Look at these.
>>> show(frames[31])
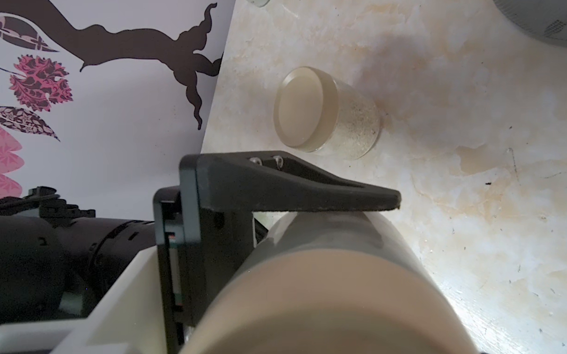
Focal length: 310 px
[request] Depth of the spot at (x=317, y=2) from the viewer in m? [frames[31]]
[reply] 0.494 meters
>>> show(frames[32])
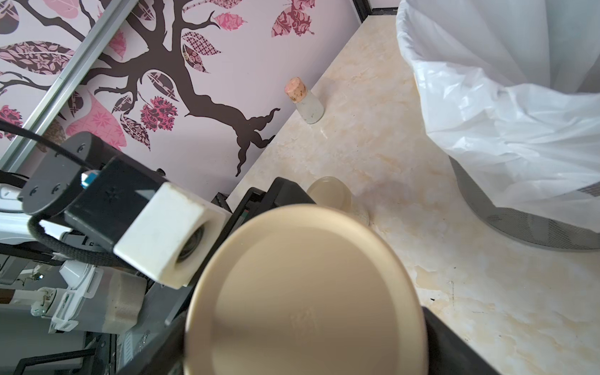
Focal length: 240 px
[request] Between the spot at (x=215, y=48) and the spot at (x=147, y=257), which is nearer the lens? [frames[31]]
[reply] the spot at (x=147, y=257)
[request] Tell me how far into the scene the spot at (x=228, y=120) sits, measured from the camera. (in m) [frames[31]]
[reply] 0.663 meters
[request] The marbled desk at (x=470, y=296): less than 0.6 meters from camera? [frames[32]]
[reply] yes
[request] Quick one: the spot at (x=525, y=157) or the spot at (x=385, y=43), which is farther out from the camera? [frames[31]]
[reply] the spot at (x=385, y=43)
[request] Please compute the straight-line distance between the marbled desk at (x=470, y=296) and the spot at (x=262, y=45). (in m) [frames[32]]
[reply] 0.705 meters
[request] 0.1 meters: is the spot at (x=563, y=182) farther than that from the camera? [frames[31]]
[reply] yes
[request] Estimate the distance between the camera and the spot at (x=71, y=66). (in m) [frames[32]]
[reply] 0.477 meters
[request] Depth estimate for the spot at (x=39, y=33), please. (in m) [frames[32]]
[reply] 0.458 meters
